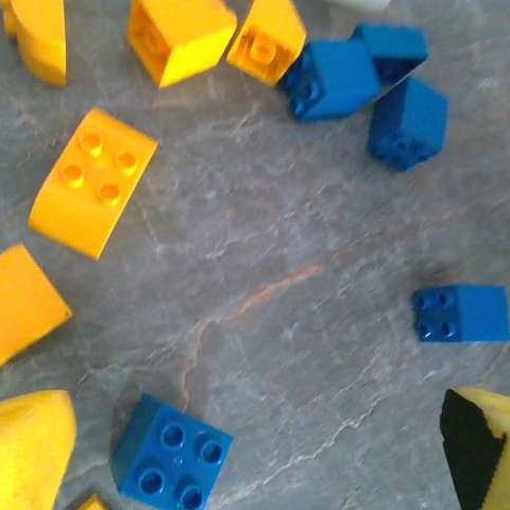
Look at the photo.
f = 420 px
- If I push the sorted blue brick at pixel (396, 48) from its left side, will it move toward the centre or away from the centre of the photo? Return JSON.
- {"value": "away from the centre"}
- Which horizontal direction in the camera image points from the blue lego at pixel (167, 461) toward the sorted blue brick at pixel (396, 48): left or right? Return JSON.
- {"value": "right"}
- Using pixel coordinates with the origin at the top-left corner, does the blue lego at pixel (167, 461) have a larger x value than the carried blue brick at pixel (408, 126)? Return JSON.
- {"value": "no"}
- In the camera view, which side of the carried blue brick at pixel (408, 126), right or left, faces away from the gripper? Return JSON.
- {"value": "right"}
- Which has less clearance from the photo's top edge, the blue lego at pixel (167, 461) or the carried blue brick at pixel (408, 126)? Return JSON.
- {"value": "the carried blue brick"}
